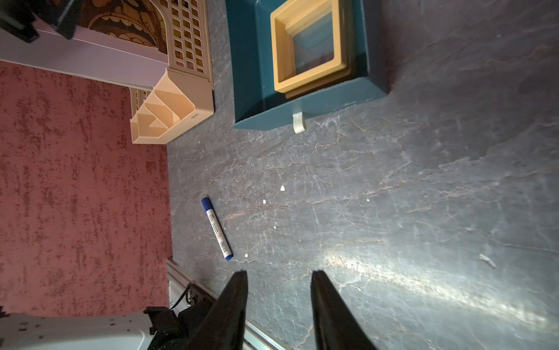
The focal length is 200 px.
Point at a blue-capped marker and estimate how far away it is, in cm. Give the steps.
Pixel: (206, 203)
Edge pixels: (204, 198), (230, 259)
Span in pixels = sqrt((230 - 204)^2 + (259 - 198)^2) = 66 px
Physical span ≈ 14.3 cm
Depth = focal length * physical span / span in pixels = 200 * 14.3 / 66 = 43.3 cm
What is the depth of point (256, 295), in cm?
35.9
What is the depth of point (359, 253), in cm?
22.7
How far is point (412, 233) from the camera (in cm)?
19.1
